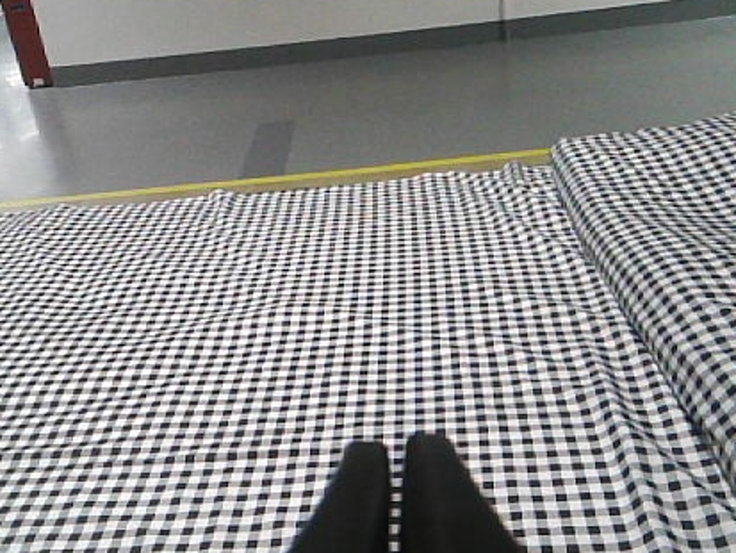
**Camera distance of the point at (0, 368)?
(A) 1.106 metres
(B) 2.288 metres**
A

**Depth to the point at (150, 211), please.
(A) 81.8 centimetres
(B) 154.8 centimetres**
B

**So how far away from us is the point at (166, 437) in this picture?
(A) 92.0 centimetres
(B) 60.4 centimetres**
A

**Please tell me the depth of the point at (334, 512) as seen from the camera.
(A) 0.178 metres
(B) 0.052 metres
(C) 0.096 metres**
C

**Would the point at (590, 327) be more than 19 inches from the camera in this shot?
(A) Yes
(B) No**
A

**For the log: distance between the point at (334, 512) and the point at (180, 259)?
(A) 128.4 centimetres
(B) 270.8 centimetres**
A

